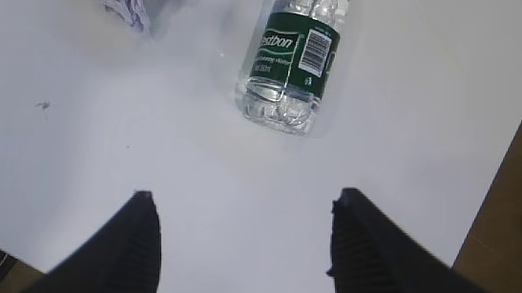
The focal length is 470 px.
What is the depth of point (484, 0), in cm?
48.5
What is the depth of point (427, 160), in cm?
45.4
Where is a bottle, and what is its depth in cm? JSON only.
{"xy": [283, 87], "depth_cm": 34.3}
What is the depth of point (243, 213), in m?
0.39
